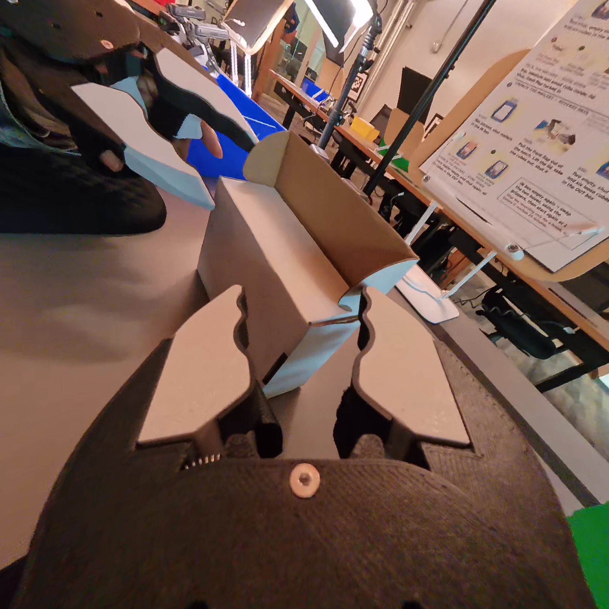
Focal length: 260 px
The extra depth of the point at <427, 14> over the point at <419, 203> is 2424 millimetres.
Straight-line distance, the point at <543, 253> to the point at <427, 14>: 6208 millimetres.
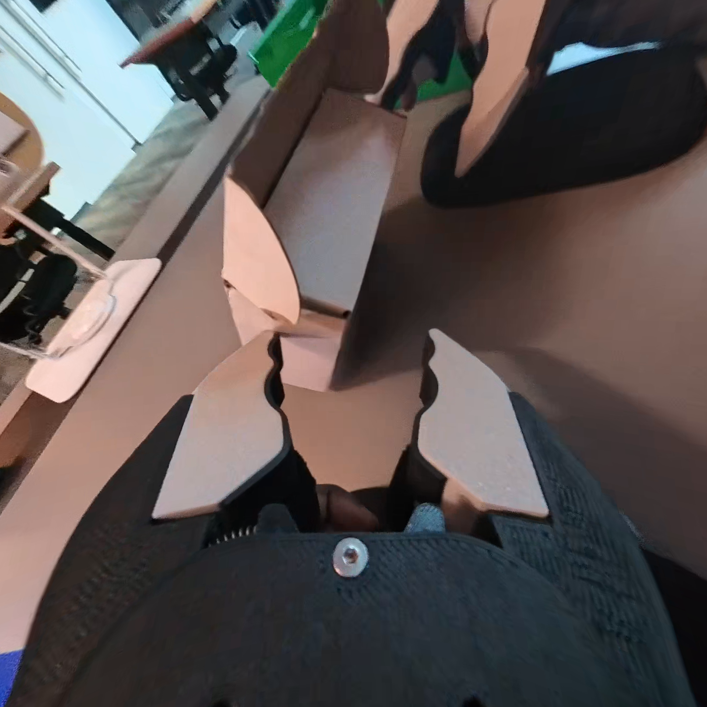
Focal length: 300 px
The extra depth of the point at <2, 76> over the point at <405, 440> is 2734 millimetres.
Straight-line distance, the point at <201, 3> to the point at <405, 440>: 2589 millimetres.
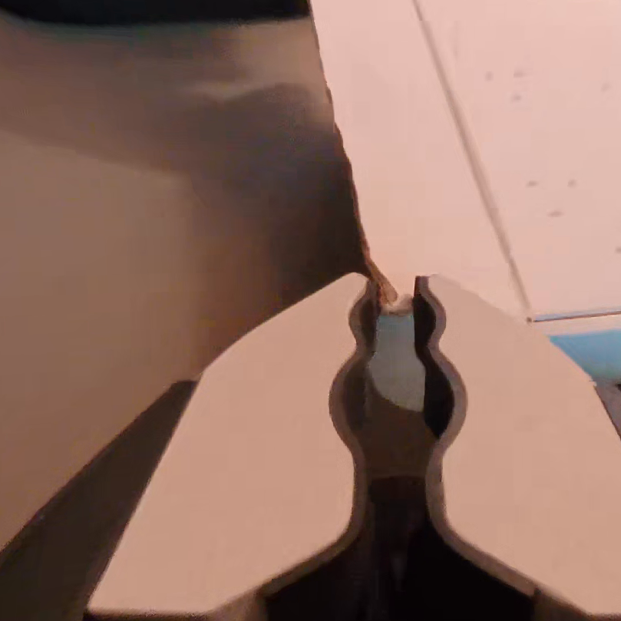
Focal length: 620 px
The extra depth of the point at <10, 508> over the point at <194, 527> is 113 millimetres.
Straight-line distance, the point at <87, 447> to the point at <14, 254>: 75 millimetres.
